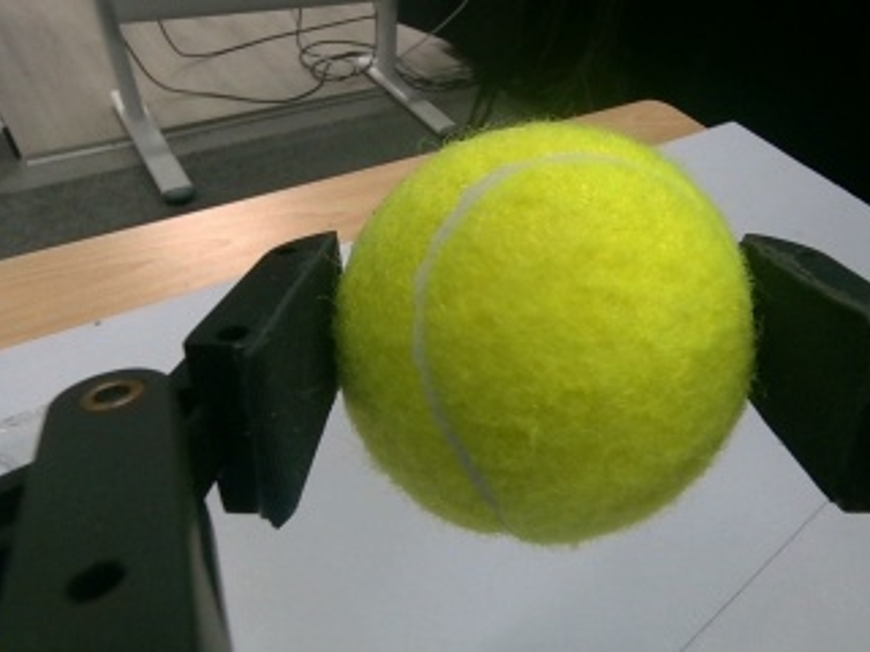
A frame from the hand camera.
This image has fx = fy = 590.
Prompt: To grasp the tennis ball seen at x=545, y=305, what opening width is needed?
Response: About 2.6 inches, judging by the image.

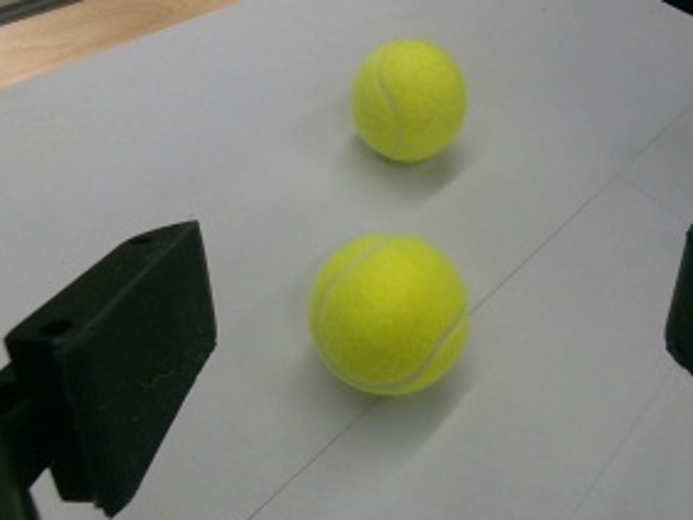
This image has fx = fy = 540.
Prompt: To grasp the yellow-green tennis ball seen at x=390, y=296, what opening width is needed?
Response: About 2.4 inches, judging by the image.

